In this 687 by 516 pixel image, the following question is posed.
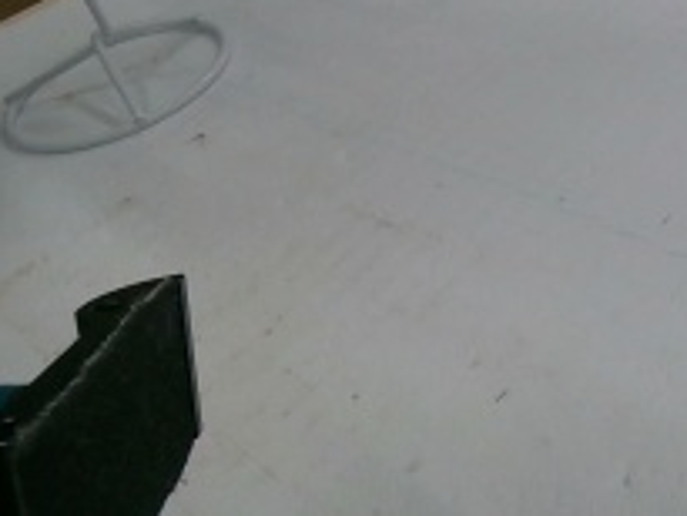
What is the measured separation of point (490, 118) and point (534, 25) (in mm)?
79

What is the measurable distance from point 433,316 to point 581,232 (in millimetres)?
56

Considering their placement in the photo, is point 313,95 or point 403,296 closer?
point 403,296

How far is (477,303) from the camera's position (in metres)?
0.223

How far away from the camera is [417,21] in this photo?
0.387 metres

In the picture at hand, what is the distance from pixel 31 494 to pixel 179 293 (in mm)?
36

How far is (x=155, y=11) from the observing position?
51.6 cm

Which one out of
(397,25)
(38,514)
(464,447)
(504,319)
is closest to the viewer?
(38,514)

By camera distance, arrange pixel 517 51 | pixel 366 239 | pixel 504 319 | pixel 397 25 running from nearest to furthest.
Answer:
pixel 504 319
pixel 366 239
pixel 517 51
pixel 397 25

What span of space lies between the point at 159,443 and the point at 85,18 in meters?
0.523

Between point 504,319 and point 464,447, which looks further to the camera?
point 504,319

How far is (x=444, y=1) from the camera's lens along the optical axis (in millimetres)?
395

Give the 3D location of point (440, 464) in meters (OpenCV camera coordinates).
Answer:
(0.025, 0.054, 0.185)

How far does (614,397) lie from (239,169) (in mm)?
200

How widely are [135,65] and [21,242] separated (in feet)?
0.517

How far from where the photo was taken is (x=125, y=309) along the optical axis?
86 mm

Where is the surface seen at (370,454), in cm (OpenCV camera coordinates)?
(0.8, 5.3, 19.5)

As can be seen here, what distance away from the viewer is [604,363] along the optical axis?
19.1cm

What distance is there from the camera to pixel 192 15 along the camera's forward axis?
0.494 meters

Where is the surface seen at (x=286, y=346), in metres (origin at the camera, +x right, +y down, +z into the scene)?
(-0.018, 0.029, 0.236)

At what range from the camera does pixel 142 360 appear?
0.086 m

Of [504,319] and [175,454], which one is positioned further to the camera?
[504,319]

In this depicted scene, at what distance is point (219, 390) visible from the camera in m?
0.232
